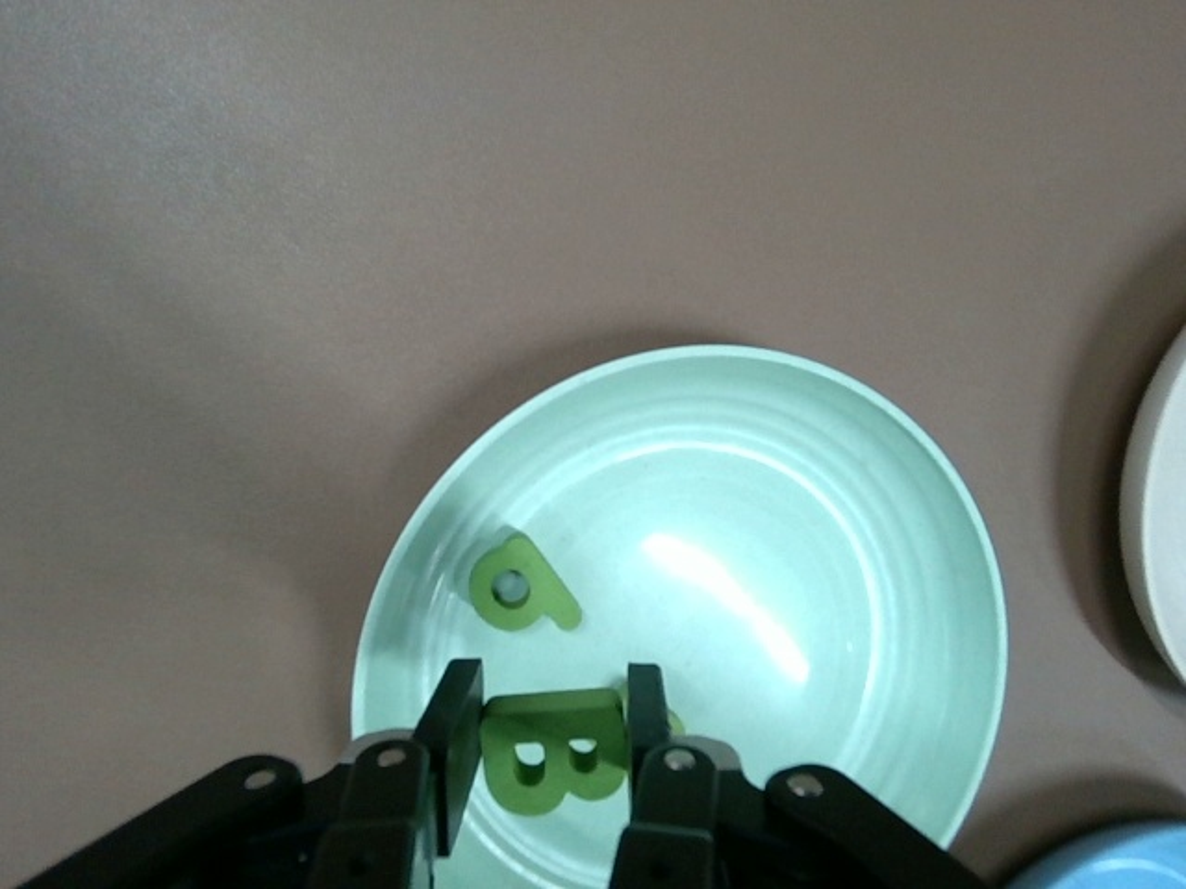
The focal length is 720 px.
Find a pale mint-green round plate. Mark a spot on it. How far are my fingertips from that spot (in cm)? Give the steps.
Where the fingertips would meet: pixel (553, 723), depth ~ 16.4 cm
Pale mint-green round plate: pixel (755, 528), depth ~ 23.0 cm
Forward = object depth - fingertip depth = 23.0 - 16.4 = 6.6 cm
Right of the fingertips ~ 6.0 cm
Down from the fingertips ~ -3.8 cm
Straight-line distance = sqrt(forward**2 + right**2 + down**2) = sqrt(6.6**2 + 6.0**2 + (-3.8)**2) = 9.7 cm
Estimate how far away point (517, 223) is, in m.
0.210
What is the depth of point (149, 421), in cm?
19.2
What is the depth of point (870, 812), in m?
0.103
